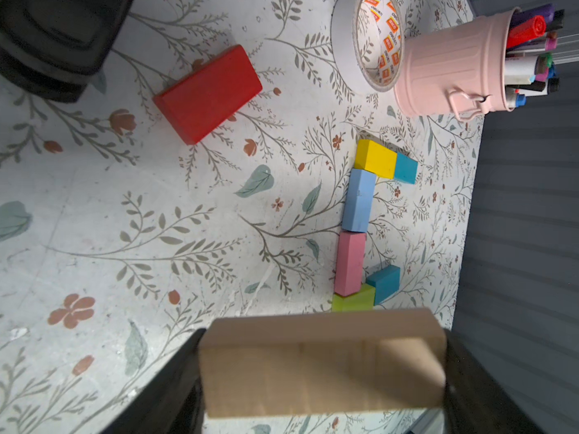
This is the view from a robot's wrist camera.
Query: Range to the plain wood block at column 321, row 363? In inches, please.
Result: Around 3.1 in.
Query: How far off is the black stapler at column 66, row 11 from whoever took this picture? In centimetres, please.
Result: Approximately 9.3 cm.
